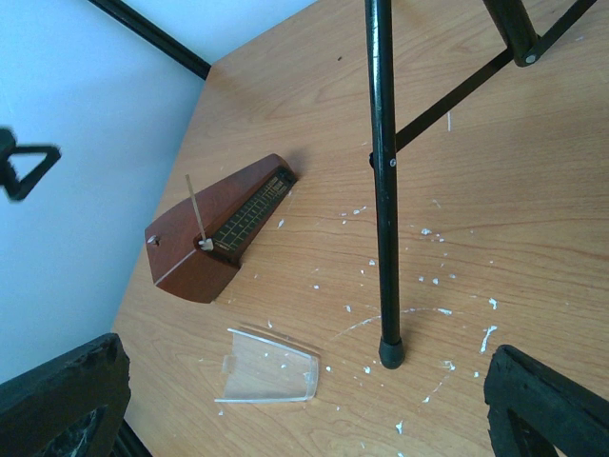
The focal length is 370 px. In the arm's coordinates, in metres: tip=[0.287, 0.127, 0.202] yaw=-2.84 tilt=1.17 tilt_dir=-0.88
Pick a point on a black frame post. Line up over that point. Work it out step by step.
Black frame post: at (379, 38)
Spot straight below the gripper: (533, 404)
Offset right in the image ≈ 0.017 m (measured in the arm's xy plane; from this camera angle, the point appears left of the landing spot)
Offset up in the image ≈ 0.155 m
Image right, in the arm's axes = (cos(yaw), sin(yaw)) = (cos(-2.84), sin(-2.84)) = (-0.955, -0.297)
Image up, in the arm's axes = (-sin(yaw), cos(yaw)) = (0.297, -0.955)
Move = offset right × image right + offset up × image up = 0.017 × (-0.955, -0.297) + 0.155 × (0.297, -0.955) = (0.030, -0.153) m
Goal = tip + move = (0.287, 0.127) + (0.030, -0.153) = (0.317, -0.026) m
Distance to move = √(0.030² + (-0.153)²) = 0.156 m
Lined up before the move (within 0.02 m)? 0.156 ≥ 0.02, so no
